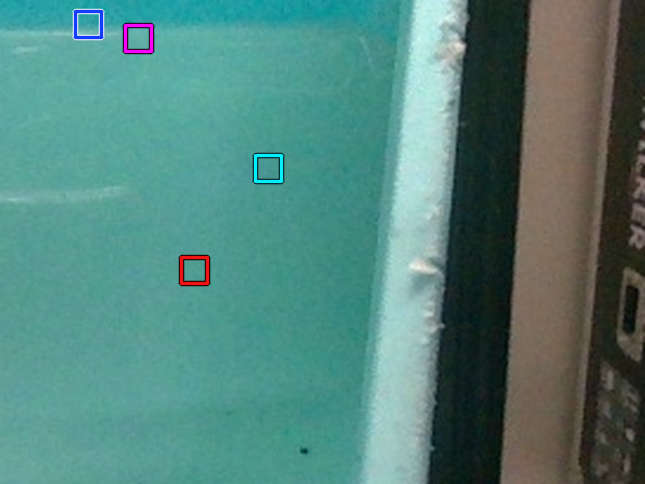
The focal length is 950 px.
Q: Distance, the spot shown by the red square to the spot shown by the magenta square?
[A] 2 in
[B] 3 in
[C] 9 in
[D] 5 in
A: A
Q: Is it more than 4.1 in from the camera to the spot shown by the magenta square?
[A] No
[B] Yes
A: B
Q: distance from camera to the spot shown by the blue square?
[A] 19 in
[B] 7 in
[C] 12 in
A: B
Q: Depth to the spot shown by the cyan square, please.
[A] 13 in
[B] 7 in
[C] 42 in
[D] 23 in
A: B
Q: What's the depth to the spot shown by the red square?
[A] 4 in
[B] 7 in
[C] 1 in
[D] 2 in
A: B
